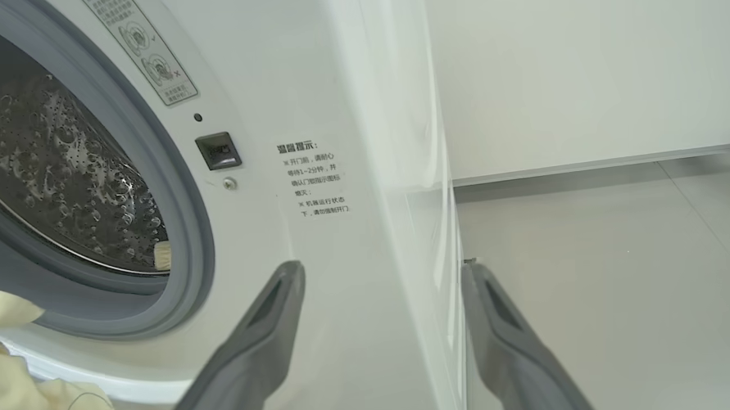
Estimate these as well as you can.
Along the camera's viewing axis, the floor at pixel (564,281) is 0.67 meters out.
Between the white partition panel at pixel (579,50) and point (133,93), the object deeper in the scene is the white partition panel at pixel (579,50).
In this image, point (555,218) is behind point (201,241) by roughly 0.55 meters.
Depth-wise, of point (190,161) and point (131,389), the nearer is point (190,161).
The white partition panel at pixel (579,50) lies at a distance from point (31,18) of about 0.76 meters.
